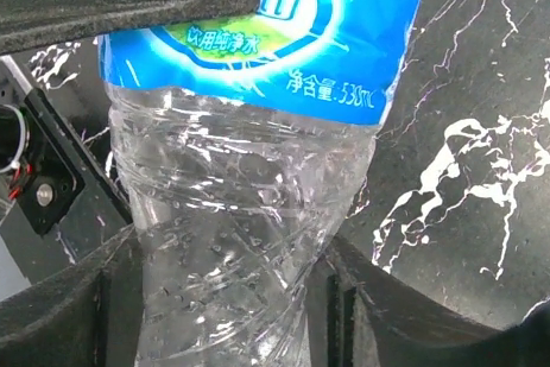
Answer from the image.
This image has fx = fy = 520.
State the distance between the gripper fingertips and the bottle.
a. 5.6 cm
b. 8.8 cm
a. 5.6 cm
